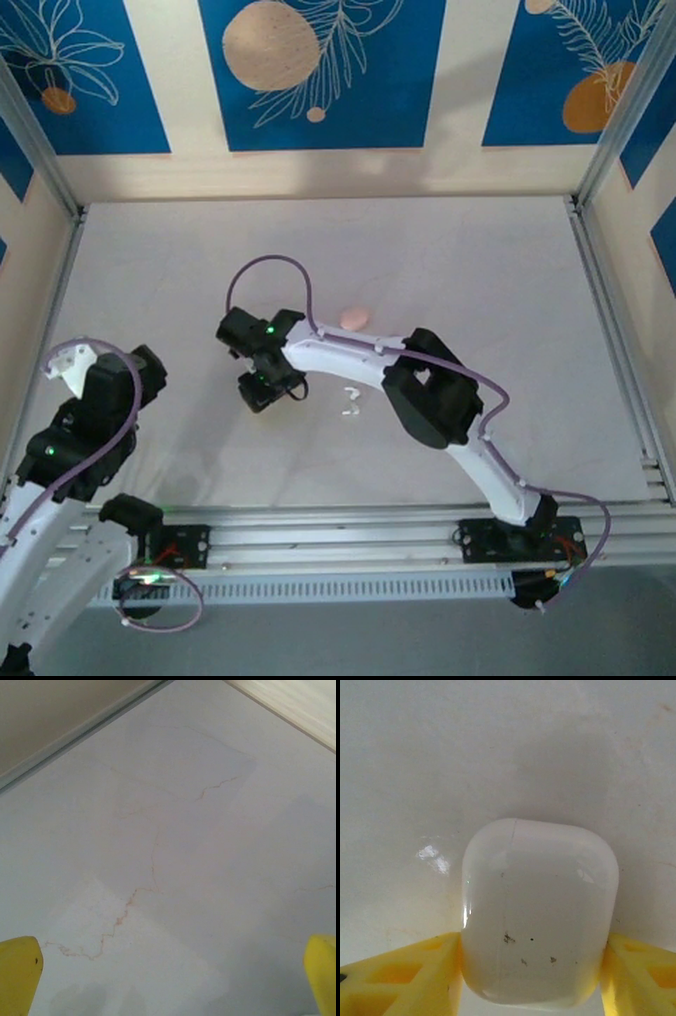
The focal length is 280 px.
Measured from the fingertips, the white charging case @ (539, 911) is 2.5 cm away.
